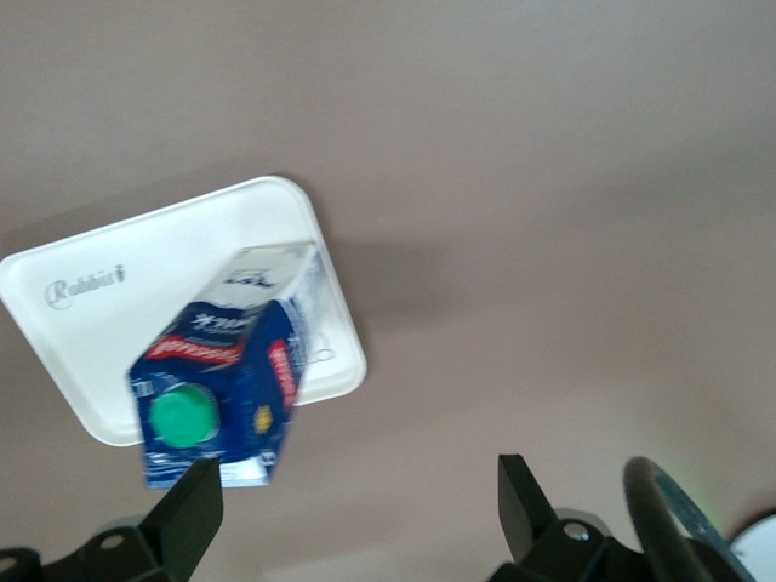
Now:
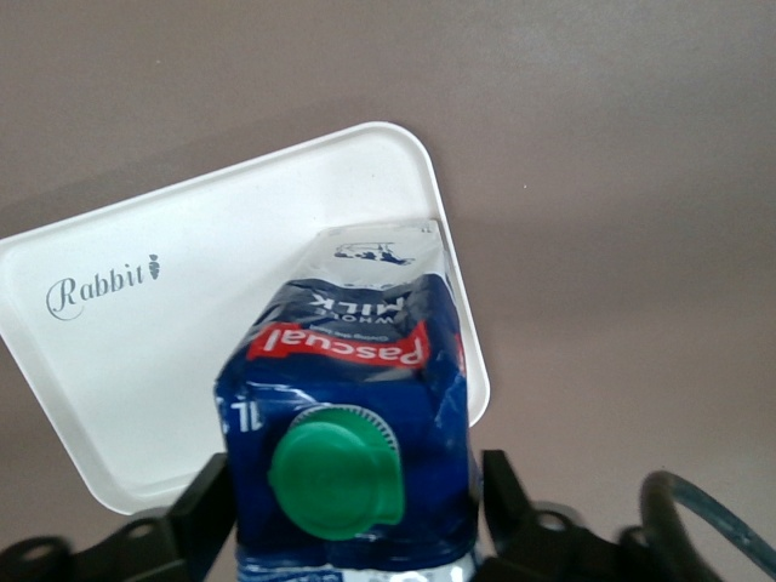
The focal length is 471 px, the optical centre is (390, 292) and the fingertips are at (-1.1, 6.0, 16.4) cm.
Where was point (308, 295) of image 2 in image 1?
[193, 315]
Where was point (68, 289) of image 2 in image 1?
[60, 288]
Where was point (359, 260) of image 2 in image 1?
[239, 285]
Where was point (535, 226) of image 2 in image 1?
[391, 246]
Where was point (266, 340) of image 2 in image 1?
[155, 348]
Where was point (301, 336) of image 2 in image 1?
[176, 345]
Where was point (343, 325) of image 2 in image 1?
[208, 336]
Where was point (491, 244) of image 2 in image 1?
[360, 259]
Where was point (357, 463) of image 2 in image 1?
[193, 412]
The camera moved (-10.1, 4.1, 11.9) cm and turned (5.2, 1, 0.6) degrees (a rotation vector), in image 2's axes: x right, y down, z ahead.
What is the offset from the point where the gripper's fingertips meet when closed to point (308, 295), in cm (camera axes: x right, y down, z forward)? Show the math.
In image 1: (193, 315)
Lens distortion: small
Corrected for the turn = (193, 315) rotated by (-5.2, -1, -0.6) degrees = (182, 361)
Shift in x = 182 − 308 = -126 px
Pixels from centre = 182 − 390 = -208 px
Depth = (focal length × move right − pixels from centre × move ahead) ÷ shift = (471 × (-10.1) − (-208) × 11.9) ÷ (-126) = (-4757.1 − (-2475.2)) ÷ (-126) = -2281.9 ÷ (-126) = 18.1 cm
Right of the camera = (x − centre x) × depth ÷ focal length = (308 − 390) × 18.1 ÷ 471 = -3.2 cm
Down from the camera = (y − centre y) × depth ÷ focal length = (295 − 292) × 18.1 ÷ 471 = 0.1 cm
From the fingertips = (right, down, depth) − fingertips = (-3.2, 0.1, 18.1) − (-1.1, 6.0, 16.4) = (-2.1, -5.9, 1.7) cm
Would closing now pinch that exact spot? no
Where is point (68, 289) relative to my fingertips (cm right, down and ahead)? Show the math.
In image 1: (60, 288)
Lens distortion: small
Corrected for the turn = (60, 288) rotated by (-5.2, -1, -0.6) degrees = (47, 335)
Shift in y = 335 − 289 = 46 px
Pixels from centre = 335 − 292 = 43 px
Depth = (focal length × move down − pixels from centre × move ahead) ÷ shift = (471 × 4.1 − 43 × 11.9) ÷ 46 = (1931.1 − 511.7) ÷ 46 = 1419.4 ÷ 46 = 30.9 cm
Right of the camera ≈ -21.4 cm
Down from the camera ≈ -0.3 cm
From the fingertips = (right, down, depth) − fingertips = (-21.4, -0.3, 30.9) − (-1.1, 6.0, 16.4) = (-20.3, -6.3, 14.5) cm
Would closing now pinch that exact spot? no
